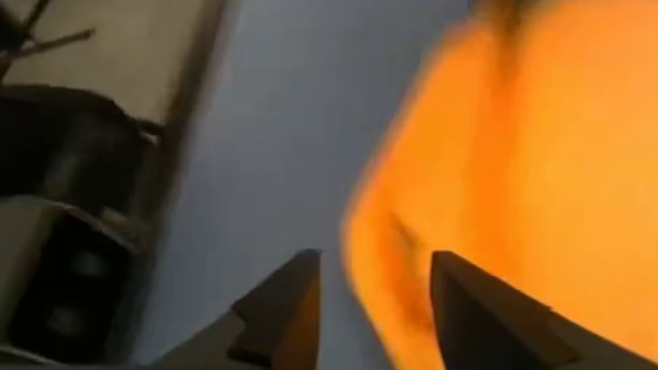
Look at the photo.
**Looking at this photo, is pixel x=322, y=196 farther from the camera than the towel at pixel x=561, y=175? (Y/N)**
Y

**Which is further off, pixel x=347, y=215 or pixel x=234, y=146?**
pixel x=234, y=146

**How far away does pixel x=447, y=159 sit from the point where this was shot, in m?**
0.162 m

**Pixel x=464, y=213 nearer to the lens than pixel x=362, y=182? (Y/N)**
Y

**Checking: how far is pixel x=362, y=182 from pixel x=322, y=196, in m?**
0.015 m

